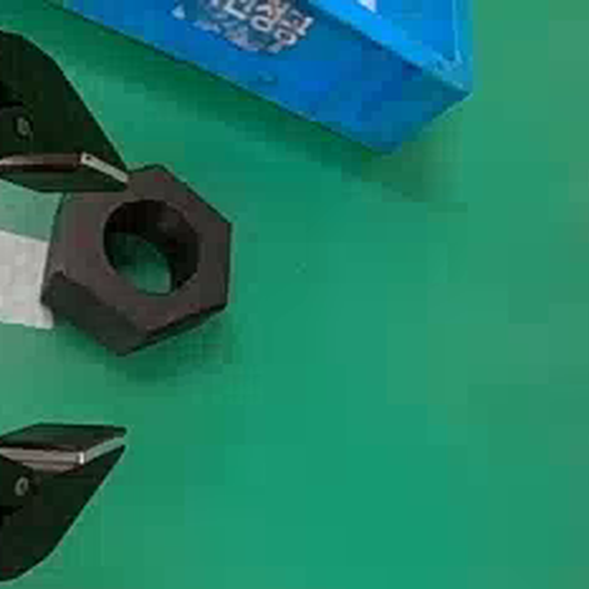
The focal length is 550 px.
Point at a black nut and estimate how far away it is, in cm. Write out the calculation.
Pixel: (157, 211)
Edge pixels: (43, 294), (228, 227)
Span in pixels = sqrt((228 - 43)^2 + (294 - 227)^2) = 197 px
Physical span ≈ 9.8 cm
Depth = focal length * physical span / span in pixels = 550 * 9.8 / 197 = 27.4 cm
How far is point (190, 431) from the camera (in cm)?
31.4
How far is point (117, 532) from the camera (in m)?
0.278
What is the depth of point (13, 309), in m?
0.274
